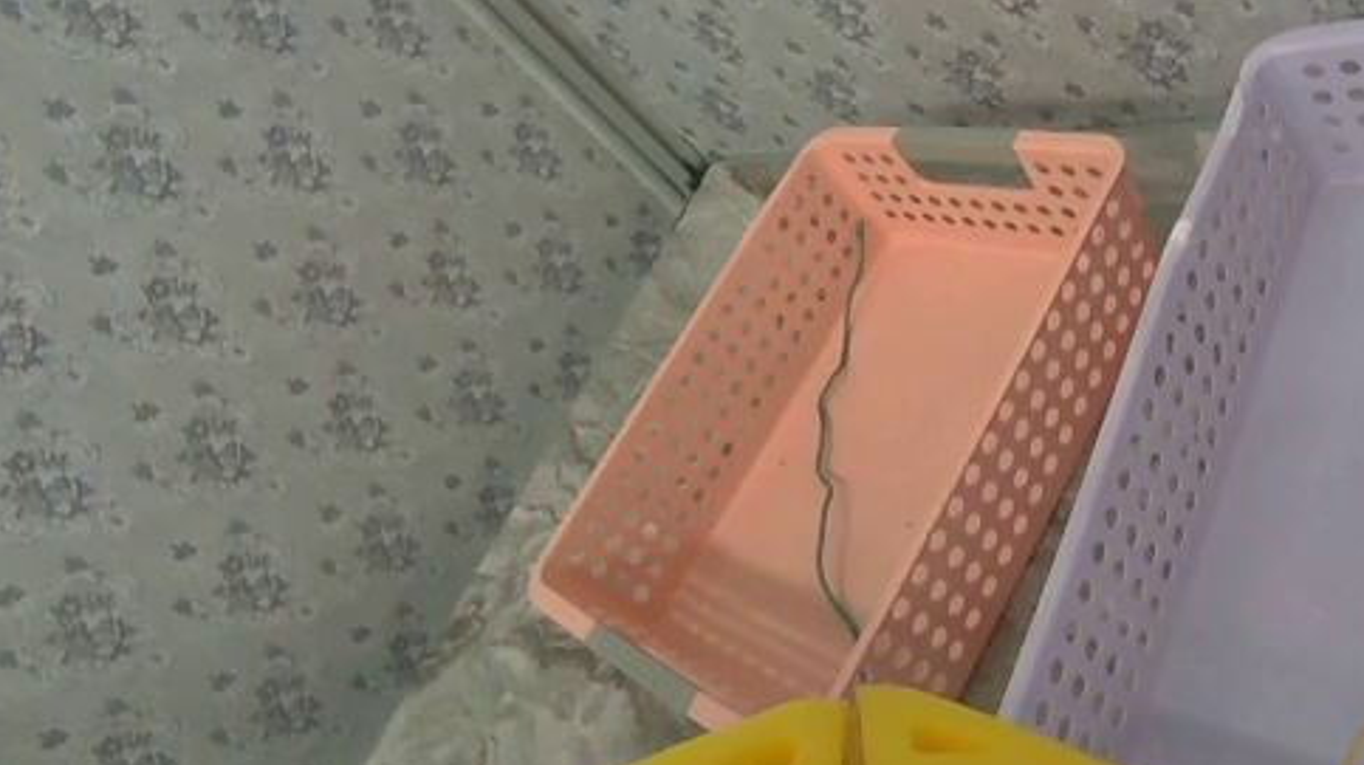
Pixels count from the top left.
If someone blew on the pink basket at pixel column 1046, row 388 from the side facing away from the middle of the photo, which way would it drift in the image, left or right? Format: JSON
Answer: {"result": "left"}
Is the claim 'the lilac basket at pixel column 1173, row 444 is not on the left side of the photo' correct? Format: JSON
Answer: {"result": "yes"}
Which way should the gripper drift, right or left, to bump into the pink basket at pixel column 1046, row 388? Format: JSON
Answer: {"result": "right"}
